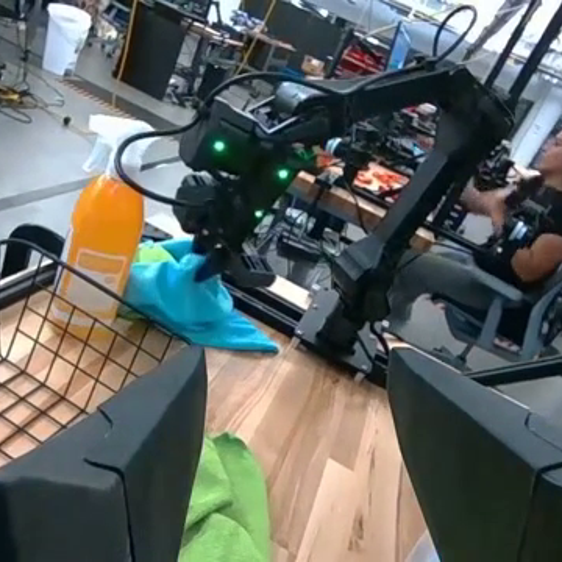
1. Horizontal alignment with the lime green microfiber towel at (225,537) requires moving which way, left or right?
left
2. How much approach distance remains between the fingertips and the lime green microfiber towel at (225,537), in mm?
206
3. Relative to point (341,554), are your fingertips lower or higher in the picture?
higher
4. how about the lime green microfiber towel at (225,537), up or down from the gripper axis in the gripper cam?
down
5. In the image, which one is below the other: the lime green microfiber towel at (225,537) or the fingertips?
the lime green microfiber towel at (225,537)
